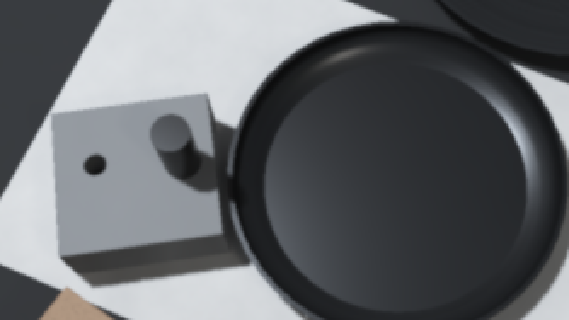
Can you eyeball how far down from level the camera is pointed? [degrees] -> 70
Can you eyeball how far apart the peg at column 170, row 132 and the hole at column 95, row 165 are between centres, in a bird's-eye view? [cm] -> 6
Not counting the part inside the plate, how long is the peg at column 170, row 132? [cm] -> 5
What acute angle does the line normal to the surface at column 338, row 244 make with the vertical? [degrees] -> 0
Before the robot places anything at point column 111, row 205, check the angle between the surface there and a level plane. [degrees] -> 0
